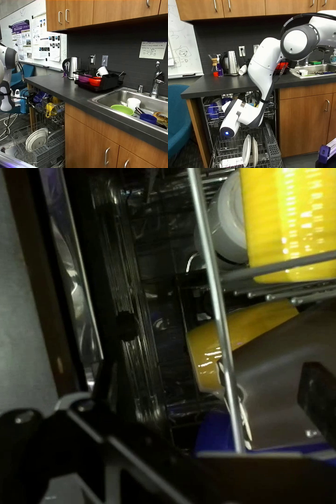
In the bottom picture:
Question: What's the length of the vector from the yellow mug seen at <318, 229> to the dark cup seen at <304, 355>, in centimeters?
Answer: About 6.7 cm.

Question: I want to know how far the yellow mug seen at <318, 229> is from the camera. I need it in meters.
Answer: About 0.183 m.

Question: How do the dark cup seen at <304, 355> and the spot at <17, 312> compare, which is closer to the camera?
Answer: The spot at <17, 312>.

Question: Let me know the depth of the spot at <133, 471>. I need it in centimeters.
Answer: About 8.3 cm.

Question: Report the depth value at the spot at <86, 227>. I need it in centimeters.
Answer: About 20.9 cm.

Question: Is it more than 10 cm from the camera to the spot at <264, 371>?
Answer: Yes.

